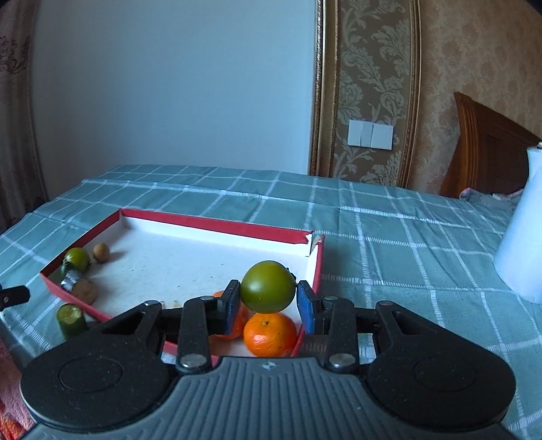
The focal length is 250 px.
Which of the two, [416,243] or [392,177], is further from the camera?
[392,177]

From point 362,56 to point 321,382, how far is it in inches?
34.70

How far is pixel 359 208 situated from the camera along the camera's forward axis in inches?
17.95

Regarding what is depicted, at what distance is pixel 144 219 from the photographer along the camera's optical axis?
0.36 metres

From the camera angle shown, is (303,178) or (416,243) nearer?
(416,243)

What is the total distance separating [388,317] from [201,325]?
61 millimetres

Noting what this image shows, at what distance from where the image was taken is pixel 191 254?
0.32m

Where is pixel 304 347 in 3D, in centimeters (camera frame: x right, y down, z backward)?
(3.2, 10.8, -20.7)

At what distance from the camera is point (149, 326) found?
0.229 ft

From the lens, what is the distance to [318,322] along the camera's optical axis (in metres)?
0.09

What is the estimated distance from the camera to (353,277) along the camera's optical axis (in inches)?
11.41

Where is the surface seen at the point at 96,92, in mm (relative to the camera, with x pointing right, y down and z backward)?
(-672, -519, -715)

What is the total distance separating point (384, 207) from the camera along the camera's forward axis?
47.0 centimetres

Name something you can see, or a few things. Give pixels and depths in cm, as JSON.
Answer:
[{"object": "green fruit", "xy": [268, 286], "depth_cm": 12.5}, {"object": "oranges", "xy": [270, 334], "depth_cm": 18.0}]

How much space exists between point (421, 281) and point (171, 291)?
305 mm

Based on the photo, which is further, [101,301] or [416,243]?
[416,243]

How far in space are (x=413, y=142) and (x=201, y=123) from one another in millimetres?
764

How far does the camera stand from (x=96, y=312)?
0.596 feet
